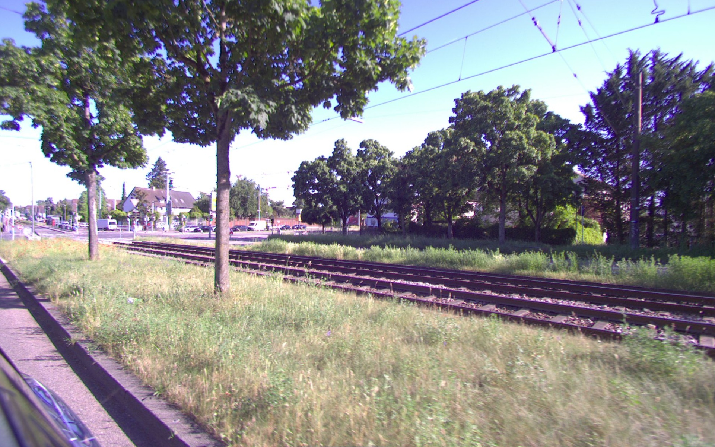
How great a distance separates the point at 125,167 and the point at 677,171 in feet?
88.2

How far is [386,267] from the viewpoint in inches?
534

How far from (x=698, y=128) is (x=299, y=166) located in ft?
117

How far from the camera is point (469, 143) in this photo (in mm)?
26108

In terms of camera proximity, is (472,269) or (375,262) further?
(375,262)

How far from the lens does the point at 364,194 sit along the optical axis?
4326cm

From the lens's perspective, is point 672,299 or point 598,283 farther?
point 598,283

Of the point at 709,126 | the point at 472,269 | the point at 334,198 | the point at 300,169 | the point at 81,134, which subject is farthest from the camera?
the point at 300,169

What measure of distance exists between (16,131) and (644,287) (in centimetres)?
1797

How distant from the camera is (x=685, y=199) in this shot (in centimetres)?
2189

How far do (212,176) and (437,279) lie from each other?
667 centimetres

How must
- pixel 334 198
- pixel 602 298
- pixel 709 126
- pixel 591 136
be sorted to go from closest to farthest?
1. pixel 602 298
2. pixel 709 126
3. pixel 591 136
4. pixel 334 198

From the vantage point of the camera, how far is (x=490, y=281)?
10.7 meters

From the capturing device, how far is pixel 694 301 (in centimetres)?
780

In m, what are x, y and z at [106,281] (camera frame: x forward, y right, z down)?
(8.78, -5.81, 1.36)

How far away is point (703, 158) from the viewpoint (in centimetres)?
1992

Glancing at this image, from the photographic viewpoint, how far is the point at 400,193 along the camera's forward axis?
118 ft

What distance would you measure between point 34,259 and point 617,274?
19296 mm

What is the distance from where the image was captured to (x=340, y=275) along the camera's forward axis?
1083 cm

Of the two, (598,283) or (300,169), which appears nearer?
(598,283)

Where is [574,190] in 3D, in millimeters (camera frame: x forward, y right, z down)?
(27709, 16565, -2292)

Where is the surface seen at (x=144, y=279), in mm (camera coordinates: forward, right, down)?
(8918, -4974, 1343)

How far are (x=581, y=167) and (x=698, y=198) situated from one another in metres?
11.7
